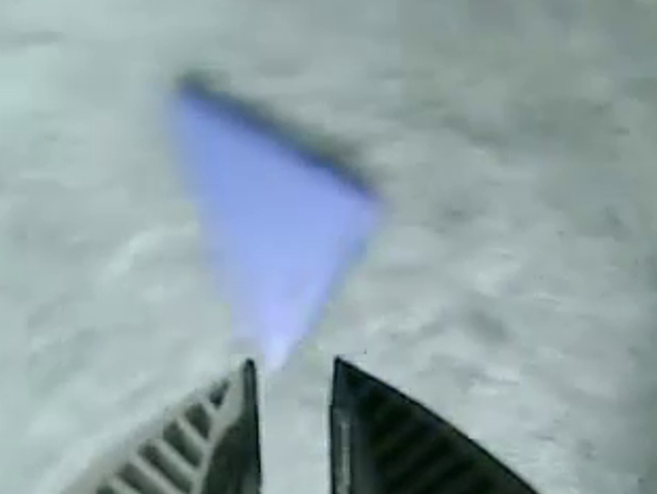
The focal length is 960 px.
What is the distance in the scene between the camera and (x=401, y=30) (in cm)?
19.3

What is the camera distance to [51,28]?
7.83 inches

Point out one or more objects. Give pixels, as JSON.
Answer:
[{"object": "violet-blue triangle", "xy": [272, 213]}]

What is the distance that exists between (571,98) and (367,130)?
0.042m

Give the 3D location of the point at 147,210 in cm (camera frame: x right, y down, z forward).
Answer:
(-4.0, -0.8, 21.5)

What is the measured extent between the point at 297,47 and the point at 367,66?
1.5 centimetres

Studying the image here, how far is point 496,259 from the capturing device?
21.5cm

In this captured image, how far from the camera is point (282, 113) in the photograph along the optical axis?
20.4cm

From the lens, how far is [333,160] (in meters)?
0.206

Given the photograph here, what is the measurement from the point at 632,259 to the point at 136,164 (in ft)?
0.364

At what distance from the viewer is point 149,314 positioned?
0.227 metres

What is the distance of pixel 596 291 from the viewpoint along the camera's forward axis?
21.7cm

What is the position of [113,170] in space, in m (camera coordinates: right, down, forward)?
(-0.047, -0.017, 0.212)

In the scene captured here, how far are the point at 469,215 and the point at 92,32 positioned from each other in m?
0.088

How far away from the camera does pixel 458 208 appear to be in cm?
21.0
